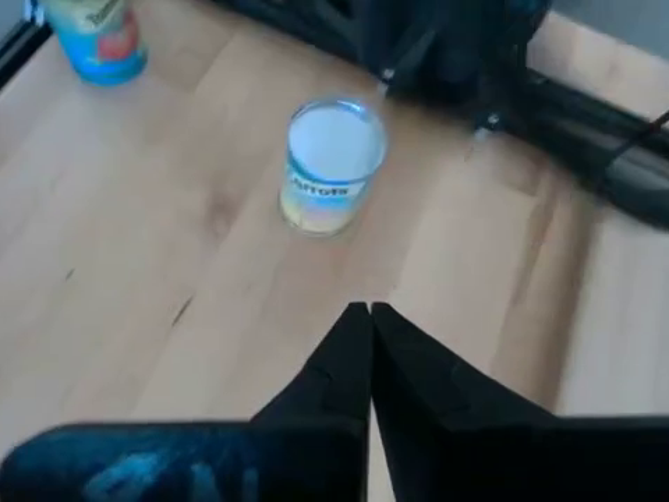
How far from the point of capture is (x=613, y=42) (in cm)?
52.5

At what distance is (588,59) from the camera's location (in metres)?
0.508

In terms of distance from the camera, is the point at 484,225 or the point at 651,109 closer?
the point at 484,225

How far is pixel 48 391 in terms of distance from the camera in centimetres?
30.5

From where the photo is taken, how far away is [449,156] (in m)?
0.430

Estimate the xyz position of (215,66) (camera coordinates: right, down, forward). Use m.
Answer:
(-0.113, -0.175, 0.423)

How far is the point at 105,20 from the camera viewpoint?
339 mm

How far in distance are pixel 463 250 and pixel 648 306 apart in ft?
0.480

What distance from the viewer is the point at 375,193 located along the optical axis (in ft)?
1.322

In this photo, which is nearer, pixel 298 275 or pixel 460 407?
pixel 460 407

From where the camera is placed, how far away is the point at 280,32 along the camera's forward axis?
17.73 inches

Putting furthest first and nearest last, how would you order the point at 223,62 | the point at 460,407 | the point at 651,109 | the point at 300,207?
the point at 651,109 > the point at 223,62 > the point at 300,207 > the point at 460,407

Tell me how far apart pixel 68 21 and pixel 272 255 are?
0.234 metres

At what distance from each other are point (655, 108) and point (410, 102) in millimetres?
281

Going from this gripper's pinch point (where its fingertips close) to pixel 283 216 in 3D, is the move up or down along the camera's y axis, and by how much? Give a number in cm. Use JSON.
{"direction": "up", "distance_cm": 4.7}

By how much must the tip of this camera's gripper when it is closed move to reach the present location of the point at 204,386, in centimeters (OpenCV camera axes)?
(-10.2, 8.0, 21.4)

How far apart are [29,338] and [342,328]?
1.048 ft

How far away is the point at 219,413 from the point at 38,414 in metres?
0.120

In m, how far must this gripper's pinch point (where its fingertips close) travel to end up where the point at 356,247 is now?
0.273

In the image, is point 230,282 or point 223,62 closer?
point 230,282

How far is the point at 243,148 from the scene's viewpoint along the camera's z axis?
39.7 cm

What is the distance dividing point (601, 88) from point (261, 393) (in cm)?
47.4

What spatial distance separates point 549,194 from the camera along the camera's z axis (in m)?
0.433

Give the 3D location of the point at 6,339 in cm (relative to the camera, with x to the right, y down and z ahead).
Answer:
(-23.2, 6.3, 31.2)

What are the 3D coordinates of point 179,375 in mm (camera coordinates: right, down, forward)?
(-112, 90, 323)

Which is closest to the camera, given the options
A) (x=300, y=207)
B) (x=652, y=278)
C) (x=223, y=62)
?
(x=300, y=207)

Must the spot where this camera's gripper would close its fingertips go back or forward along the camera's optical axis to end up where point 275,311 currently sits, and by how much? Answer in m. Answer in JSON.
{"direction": "forward", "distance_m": 0.242}
